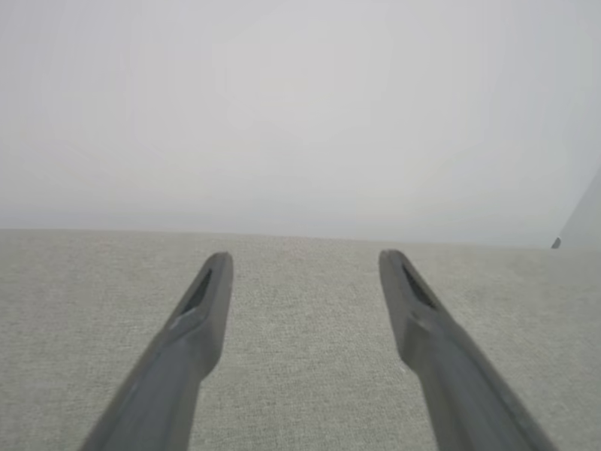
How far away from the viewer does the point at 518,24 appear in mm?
472

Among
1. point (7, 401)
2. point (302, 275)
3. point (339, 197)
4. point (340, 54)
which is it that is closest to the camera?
point (7, 401)

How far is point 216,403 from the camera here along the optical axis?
21.9cm

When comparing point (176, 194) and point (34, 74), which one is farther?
point (176, 194)

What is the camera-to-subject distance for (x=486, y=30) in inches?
18.45

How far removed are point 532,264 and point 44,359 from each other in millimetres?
468

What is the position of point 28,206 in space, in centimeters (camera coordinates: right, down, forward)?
(-35.9, -2.5, 47.7)

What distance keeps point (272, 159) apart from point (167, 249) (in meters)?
0.22

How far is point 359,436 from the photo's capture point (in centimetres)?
21.4

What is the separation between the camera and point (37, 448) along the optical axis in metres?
0.19

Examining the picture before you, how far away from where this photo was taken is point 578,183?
2.203 ft

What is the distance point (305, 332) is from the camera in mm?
274

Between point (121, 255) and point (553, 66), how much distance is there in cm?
62.6

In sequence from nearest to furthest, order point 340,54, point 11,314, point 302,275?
point 11,314
point 302,275
point 340,54

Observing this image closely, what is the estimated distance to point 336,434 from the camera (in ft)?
0.70

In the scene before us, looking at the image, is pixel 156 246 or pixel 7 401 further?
pixel 156 246

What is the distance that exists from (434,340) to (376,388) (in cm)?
19.0

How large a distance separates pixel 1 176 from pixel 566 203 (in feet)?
3.02

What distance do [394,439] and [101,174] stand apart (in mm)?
451

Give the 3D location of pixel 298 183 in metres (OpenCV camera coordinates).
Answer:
(-0.005, -0.064, 0.543)

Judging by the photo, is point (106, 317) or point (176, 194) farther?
point (176, 194)

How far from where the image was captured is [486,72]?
507 millimetres

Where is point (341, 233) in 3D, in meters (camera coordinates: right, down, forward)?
(0.065, 0.012, 0.608)
